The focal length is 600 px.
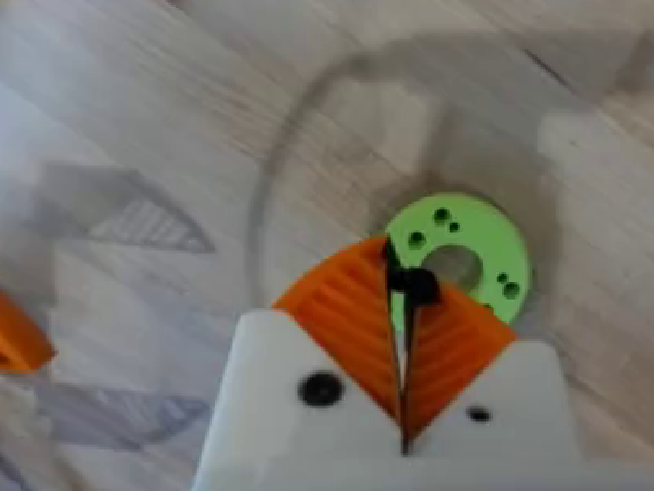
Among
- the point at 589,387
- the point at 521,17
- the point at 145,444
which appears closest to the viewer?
the point at 521,17

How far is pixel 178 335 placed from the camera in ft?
1.246

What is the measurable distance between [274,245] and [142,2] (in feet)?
0.484

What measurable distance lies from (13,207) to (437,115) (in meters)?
0.252

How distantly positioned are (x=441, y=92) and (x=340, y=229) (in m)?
0.096

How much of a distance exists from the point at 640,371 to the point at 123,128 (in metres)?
0.336

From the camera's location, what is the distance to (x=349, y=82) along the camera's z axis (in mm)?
324

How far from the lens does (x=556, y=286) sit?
0.340 m

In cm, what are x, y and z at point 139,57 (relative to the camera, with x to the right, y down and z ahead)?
(-10.0, -10.2, 33.5)

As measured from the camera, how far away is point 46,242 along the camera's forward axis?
37.3 cm

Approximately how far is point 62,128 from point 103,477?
9.01 inches

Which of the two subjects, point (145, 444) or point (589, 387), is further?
point (145, 444)

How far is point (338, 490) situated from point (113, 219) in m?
0.290

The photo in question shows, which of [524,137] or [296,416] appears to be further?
[524,137]

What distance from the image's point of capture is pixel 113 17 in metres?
0.330

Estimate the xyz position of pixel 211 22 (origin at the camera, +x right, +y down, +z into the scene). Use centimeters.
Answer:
(-6.0, -11.9, 32.4)

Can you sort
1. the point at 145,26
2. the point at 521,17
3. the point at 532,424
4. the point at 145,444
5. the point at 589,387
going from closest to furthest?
the point at 532,424
the point at 521,17
the point at 145,26
the point at 589,387
the point at 145,444

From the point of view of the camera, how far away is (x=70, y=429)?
1.340 feet

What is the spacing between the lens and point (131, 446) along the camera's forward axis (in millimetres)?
406

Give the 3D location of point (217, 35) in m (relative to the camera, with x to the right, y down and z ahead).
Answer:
(-0.057, -0.112, 0.326)

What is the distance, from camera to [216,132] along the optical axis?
0.341m

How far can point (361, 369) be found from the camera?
0.526 feet

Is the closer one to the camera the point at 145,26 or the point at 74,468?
the point at 145,26
